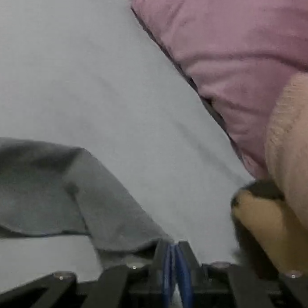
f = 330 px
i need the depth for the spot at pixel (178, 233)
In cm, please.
26.3 cm or so.
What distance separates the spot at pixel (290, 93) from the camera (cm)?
The camera is 20.0 cm from the spot at pixel (290, 93).
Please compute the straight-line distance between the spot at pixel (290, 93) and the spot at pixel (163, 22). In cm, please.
41.4 cm
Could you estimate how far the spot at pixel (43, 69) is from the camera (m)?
The spot at pixel (43, 69) sits about 0.418 m away.
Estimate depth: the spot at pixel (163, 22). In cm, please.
55.8 cm.
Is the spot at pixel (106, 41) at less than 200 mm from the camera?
No.
